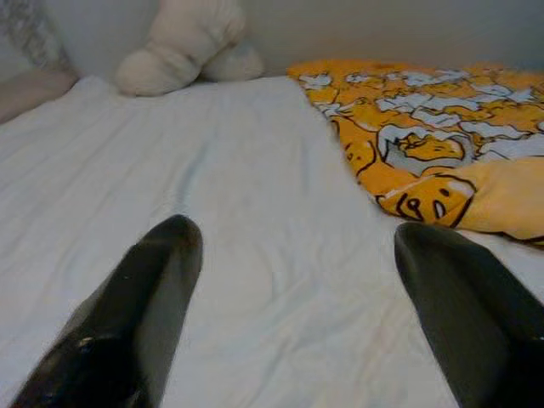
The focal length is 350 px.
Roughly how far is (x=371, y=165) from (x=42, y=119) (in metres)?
0.797

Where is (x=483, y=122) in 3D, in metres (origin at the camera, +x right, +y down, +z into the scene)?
(0.428, -0.166, 0.698)

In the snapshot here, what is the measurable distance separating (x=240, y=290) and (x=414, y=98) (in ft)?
2.446

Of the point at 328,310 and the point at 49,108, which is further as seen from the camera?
the point at 49,108

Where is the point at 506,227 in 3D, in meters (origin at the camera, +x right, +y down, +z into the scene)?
(0.261, 0.026, 0.385)

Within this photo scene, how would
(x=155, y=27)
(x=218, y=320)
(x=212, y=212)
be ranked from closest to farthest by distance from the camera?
(x=218, y=320) → (x=212, y=212) → (x=155, y=27)

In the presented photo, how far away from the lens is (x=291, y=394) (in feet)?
0.828

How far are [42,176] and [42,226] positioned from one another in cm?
17.5

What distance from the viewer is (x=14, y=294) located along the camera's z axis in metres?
0.341

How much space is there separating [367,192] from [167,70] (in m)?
0.784

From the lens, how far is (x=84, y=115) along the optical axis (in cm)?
85.7

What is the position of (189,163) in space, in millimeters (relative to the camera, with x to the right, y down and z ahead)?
(-142, -69, 589)

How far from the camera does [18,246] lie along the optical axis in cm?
40.9

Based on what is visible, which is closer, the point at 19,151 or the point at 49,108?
the point at 19,151

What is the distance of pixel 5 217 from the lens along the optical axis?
0.467 m

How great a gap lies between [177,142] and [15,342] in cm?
44.9

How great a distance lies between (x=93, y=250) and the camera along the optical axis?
0.395m

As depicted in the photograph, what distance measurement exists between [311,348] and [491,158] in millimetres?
457

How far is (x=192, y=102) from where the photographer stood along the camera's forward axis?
896 mm

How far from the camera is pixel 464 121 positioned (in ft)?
2.312

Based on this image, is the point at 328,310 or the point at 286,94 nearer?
the point at 328,310

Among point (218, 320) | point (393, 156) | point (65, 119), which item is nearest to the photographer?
point (218, 320)

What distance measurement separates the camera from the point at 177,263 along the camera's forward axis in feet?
0.261
